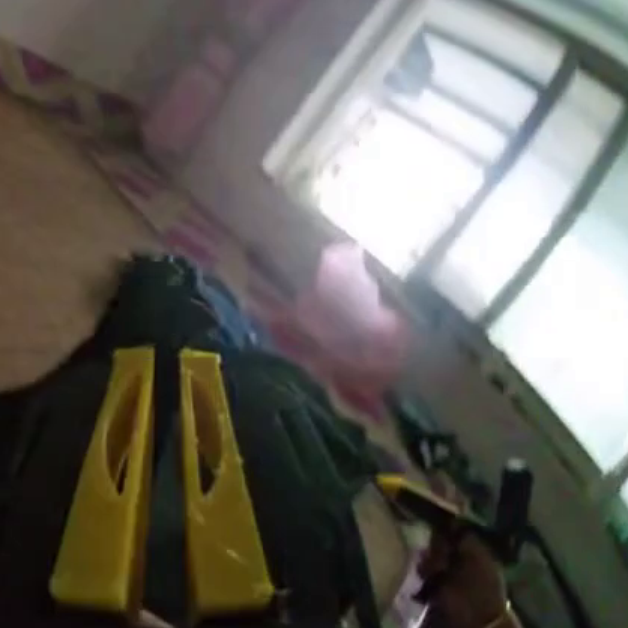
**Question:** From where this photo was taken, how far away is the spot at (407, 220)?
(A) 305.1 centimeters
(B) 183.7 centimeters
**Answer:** B

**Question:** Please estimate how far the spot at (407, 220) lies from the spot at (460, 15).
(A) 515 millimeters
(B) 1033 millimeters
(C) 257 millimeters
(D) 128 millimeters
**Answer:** B

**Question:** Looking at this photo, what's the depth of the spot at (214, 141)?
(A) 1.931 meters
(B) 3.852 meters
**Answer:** A

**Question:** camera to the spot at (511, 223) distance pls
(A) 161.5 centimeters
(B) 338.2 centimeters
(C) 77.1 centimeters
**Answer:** A

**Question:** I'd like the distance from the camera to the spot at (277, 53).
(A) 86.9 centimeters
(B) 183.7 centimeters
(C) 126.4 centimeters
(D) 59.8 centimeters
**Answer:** B

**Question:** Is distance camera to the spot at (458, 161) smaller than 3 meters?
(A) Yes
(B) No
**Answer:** A

